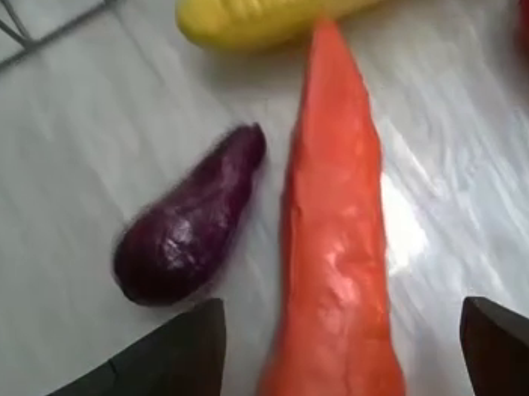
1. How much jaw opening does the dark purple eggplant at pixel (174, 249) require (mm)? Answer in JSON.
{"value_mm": 22}
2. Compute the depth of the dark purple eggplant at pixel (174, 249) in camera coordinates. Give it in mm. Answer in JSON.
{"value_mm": 118}
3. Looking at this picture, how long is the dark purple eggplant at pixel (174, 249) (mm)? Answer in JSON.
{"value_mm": 47}
